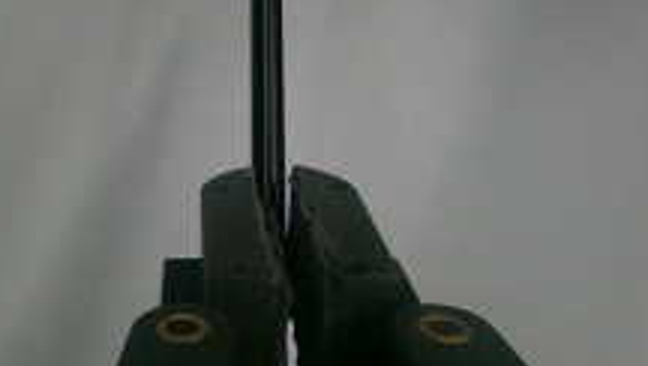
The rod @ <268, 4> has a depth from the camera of 3.9 inches.
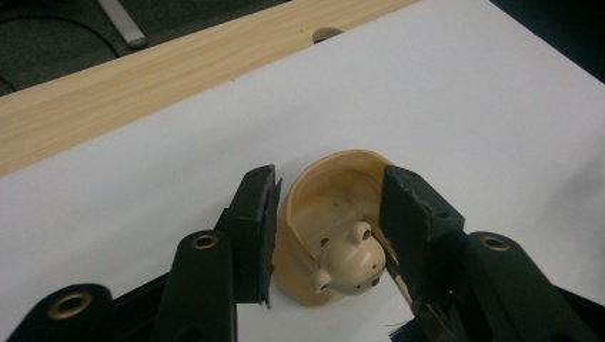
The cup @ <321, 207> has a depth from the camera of 8.8 inches.
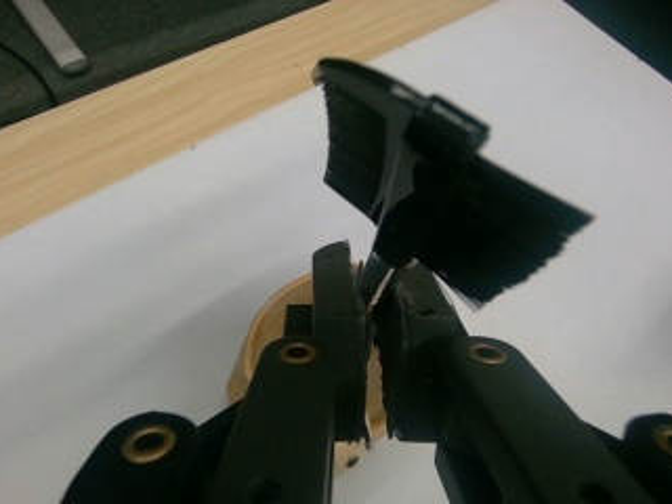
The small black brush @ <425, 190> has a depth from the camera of 2.9 inches.
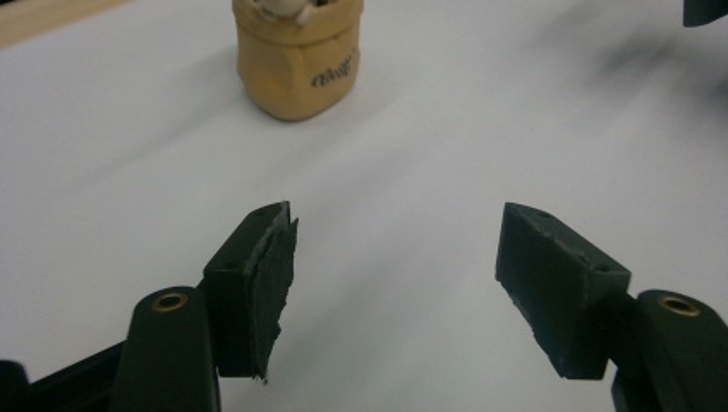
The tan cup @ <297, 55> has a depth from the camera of 8.6 inches.
